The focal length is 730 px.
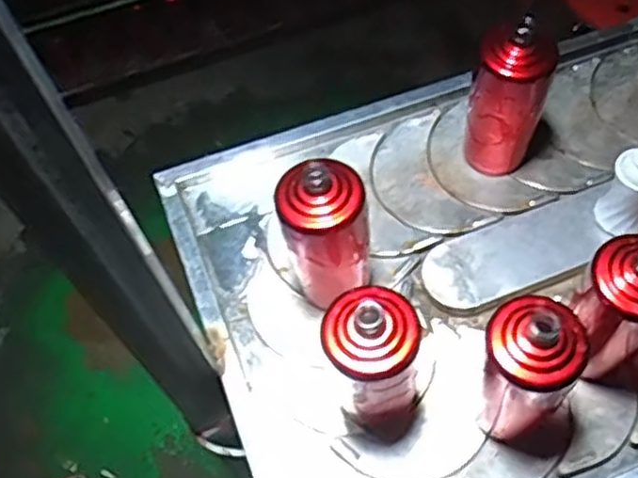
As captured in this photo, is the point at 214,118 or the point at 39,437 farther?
the point at 214,118

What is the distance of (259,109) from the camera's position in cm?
218.9

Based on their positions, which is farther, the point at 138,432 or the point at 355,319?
the point at 138,432

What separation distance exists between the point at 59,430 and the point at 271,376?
1145 millimetres

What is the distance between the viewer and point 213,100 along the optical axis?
6.960 feet

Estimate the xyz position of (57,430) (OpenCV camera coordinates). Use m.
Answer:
(-0.605, 0.447, 1.727)

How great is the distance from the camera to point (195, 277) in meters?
0.82

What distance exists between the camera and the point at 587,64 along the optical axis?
0.96m

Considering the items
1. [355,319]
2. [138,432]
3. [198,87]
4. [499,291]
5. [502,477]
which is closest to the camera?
[355,319]

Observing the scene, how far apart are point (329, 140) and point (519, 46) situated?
281mm

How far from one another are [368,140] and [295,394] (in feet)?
1.11

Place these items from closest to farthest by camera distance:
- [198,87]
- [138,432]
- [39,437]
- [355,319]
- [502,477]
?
[355,319], [502,477], [138,432], [39,437], [198,87]

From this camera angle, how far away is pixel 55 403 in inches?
67.77

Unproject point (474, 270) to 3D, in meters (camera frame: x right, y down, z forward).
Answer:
(0.171, 0.035, 0.788)

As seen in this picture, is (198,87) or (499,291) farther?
(198,87)

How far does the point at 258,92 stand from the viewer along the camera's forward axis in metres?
2.17

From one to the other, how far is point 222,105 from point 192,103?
0.09 metres

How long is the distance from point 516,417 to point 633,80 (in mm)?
506

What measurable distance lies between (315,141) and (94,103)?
1.19 metres

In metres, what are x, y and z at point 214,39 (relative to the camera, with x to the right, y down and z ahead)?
(-0.283, -0.545, 2.052)

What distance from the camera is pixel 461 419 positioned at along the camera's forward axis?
758 mm

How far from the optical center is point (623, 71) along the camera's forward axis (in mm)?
949

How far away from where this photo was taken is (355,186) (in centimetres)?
66.9
